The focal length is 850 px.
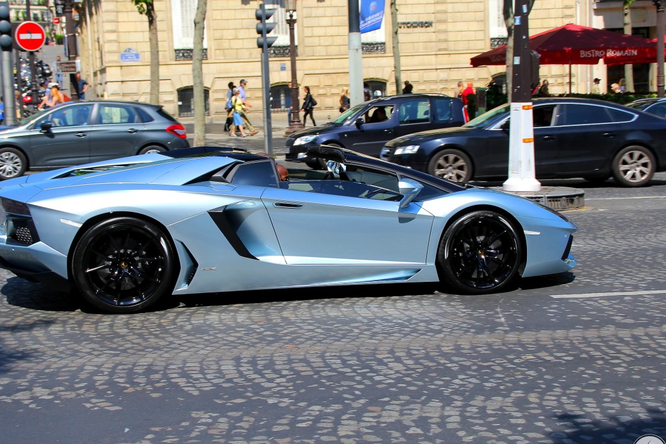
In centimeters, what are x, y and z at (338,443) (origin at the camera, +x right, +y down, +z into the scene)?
(2, 98, 376)

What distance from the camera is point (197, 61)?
22866 millimetres

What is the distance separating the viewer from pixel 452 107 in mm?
18010

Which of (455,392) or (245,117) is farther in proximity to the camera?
(245,117)

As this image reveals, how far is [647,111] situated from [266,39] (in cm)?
862

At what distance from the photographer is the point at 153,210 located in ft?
19.5

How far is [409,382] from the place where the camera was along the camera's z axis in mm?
4568

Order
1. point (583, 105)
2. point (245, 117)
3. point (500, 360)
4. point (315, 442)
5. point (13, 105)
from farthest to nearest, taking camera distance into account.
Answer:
1. point (245, 117)
2. point (13, 105)
3. point (583, 105)
4. point (500, 360)
5. point (315, 442)

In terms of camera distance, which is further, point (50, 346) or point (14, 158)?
point (14, 158)

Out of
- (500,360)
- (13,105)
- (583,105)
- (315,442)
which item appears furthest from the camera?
(13,105)

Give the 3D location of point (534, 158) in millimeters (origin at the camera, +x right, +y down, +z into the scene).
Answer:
(2990, -940, 12627)

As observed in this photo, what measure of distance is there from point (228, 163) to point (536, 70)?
8372mm

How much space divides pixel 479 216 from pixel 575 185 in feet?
29.8

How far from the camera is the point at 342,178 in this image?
6727mm

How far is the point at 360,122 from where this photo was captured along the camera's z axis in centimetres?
1777

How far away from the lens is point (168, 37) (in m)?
34.8

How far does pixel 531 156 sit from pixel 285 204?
637 cm

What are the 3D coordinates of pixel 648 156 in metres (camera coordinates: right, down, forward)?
(5.26, -1.09, 14.21)

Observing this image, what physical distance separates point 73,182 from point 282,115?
1180 inches

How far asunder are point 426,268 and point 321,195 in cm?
99

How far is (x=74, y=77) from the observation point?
2361 cm

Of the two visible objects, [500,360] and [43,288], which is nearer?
[500,360]

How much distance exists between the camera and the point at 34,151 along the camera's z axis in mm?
16187
